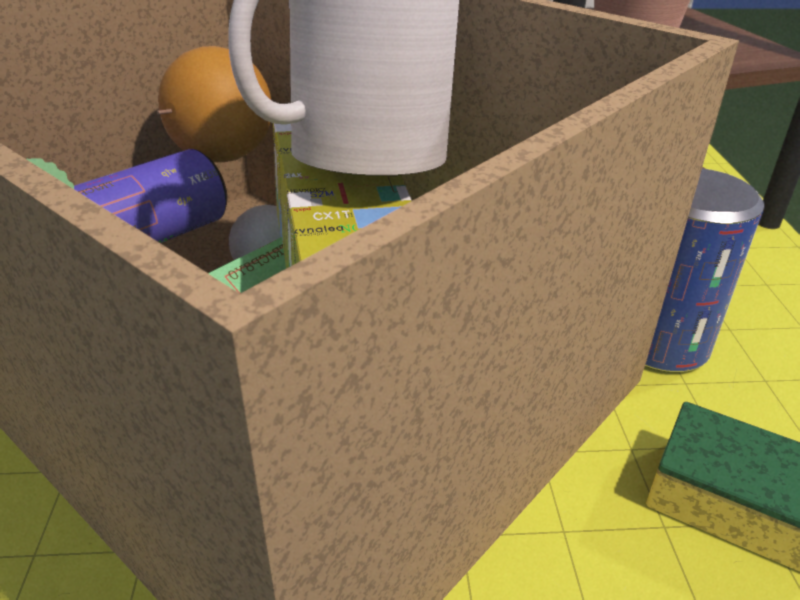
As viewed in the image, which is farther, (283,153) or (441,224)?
(283,153)

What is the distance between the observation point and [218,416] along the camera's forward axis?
0.184 m

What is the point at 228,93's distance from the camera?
1.580 feet

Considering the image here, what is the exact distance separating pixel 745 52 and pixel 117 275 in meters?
0.558

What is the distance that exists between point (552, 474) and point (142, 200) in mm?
302

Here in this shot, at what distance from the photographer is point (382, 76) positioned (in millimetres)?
340

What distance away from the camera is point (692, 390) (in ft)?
1.519

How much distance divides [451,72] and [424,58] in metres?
0.029

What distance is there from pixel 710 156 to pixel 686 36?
451mm

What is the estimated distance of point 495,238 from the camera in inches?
9.17

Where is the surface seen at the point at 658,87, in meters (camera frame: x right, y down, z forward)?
(0.104, -0.086, 0.287)

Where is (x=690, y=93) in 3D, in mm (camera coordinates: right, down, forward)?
(130, -92, 318)

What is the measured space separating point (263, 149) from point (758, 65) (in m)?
0.406

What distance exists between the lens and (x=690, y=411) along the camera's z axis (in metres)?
0.398

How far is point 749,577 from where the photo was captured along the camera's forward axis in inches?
13.97

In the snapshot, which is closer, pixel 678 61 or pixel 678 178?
pixel 678 61

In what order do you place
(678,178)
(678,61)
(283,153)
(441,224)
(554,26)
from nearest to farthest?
(441,224) → (678,61) → (678,178) → (554,26) → (283,153)

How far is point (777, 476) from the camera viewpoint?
0.361m

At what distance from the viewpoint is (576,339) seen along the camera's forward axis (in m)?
0.336

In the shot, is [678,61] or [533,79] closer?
[678,61]

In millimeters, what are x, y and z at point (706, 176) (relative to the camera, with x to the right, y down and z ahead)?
(190, -77, 441)

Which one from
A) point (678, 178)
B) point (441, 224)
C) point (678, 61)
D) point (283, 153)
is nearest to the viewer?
point (441, 224)

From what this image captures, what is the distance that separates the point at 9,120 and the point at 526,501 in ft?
1.356
